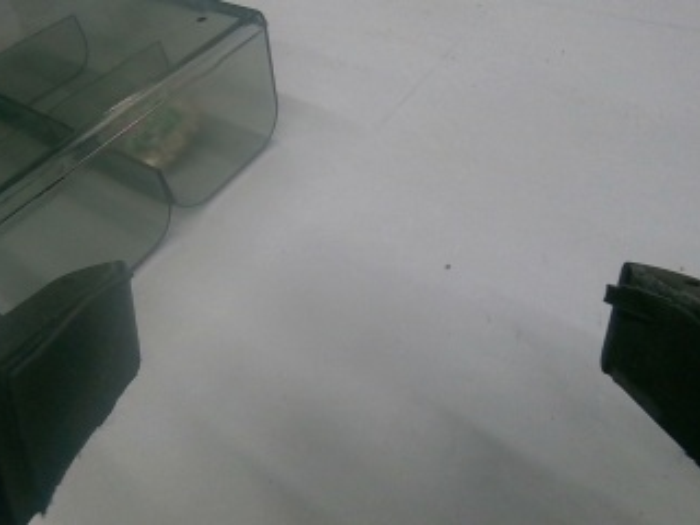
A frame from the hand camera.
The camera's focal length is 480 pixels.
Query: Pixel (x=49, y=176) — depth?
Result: The depth is 0.117m.
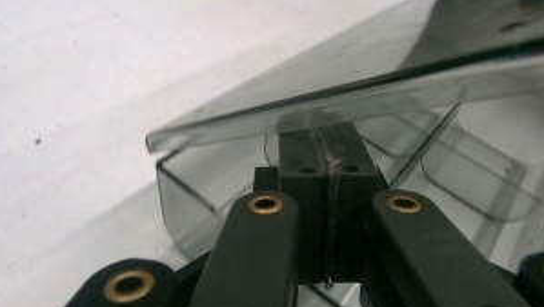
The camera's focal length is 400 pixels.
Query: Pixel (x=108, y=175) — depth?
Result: The depth is 0.182m.
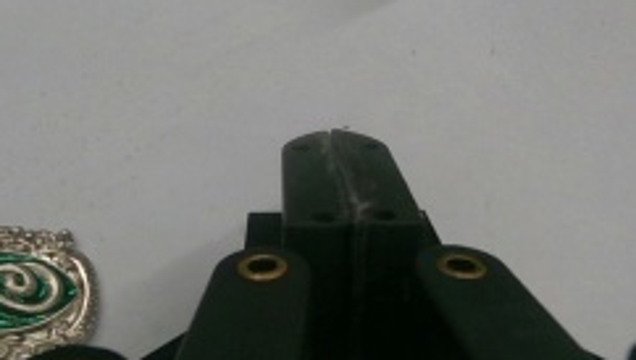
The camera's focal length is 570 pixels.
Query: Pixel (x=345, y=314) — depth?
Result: The depth is 0.087m.
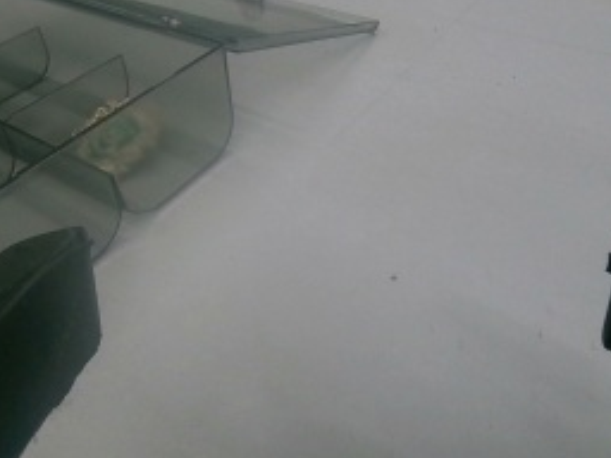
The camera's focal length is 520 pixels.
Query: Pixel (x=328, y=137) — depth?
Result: The depth is 0.219m.
